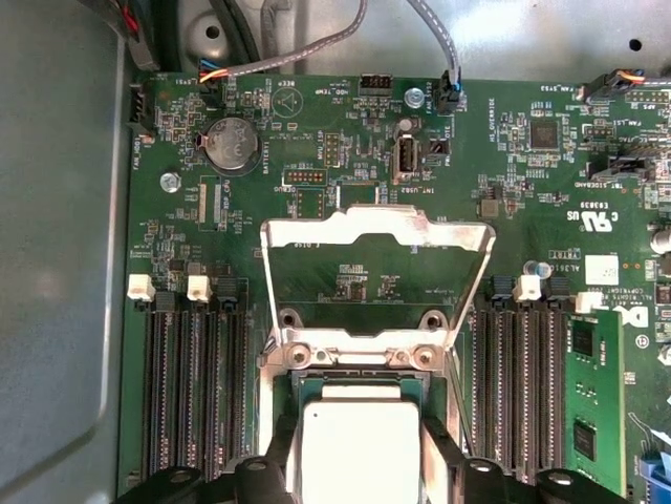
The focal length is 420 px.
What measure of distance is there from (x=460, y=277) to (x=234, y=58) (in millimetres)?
132

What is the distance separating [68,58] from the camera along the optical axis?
0.127m

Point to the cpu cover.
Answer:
(377, 225)

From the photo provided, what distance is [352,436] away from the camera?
142 millimetres

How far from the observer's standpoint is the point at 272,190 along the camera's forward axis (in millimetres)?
161

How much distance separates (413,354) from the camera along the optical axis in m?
0.152

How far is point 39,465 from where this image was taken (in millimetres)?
116

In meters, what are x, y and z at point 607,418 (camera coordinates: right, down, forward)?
(0.087, 0.052, 0.131)

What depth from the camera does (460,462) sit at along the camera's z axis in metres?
0.105

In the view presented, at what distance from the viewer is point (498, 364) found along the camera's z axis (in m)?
0.156

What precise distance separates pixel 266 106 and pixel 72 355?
11.1 centimetres

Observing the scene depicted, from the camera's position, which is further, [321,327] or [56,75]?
[321,327]

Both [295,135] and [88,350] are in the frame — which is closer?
[88,350]

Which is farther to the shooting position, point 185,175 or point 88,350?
point 185,175

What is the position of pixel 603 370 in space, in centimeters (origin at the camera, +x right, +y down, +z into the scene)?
(8.7, 3.7, 13.4)

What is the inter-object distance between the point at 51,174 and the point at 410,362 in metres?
0.132

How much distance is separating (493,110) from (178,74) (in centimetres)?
12.5

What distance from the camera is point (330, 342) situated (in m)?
0.150
